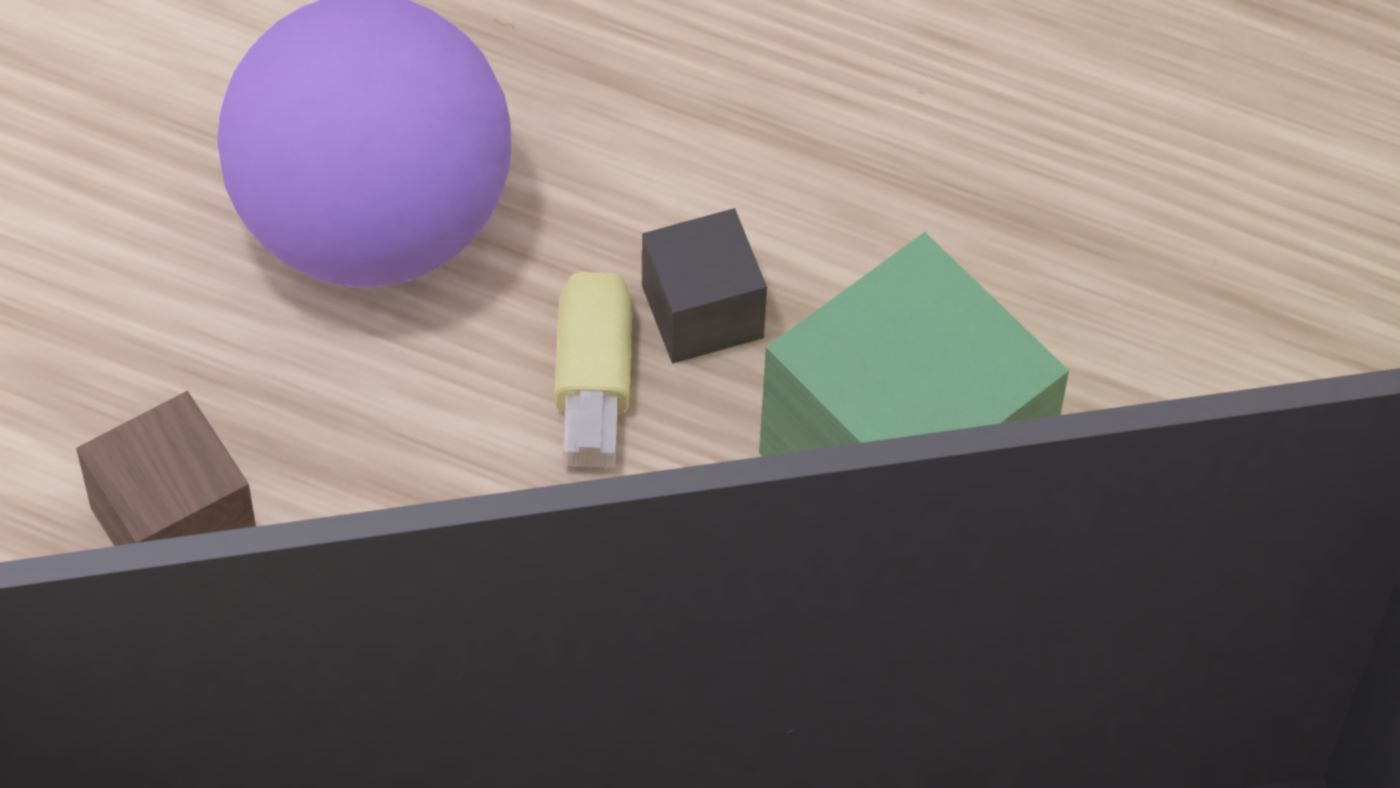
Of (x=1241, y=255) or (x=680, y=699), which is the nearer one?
(x=680, y=699)

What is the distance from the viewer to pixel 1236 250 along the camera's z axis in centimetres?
91.1

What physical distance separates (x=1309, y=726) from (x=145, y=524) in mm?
252

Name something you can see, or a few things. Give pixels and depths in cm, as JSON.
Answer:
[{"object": "ball", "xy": [364, 141], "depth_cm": 84.9}]

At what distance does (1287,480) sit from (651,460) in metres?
0.202

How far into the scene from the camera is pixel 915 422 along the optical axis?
0.832 meters

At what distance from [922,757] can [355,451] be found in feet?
0.530

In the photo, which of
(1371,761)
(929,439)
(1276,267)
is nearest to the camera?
(929,439)

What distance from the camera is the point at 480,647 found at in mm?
719

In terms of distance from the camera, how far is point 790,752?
78.3cm

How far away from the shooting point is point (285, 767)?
0.749 meters

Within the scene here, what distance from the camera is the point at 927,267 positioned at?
33.54 inches

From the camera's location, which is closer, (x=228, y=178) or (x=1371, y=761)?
(x=1371, y=761)

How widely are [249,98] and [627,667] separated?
0.191 m

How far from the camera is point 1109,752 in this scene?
809mm

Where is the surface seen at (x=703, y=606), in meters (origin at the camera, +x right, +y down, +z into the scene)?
(0.001, 0.039, 0.720)

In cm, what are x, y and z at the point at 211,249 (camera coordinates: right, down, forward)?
(-11.4, -3.4, 90.6)

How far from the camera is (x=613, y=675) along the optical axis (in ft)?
2.424
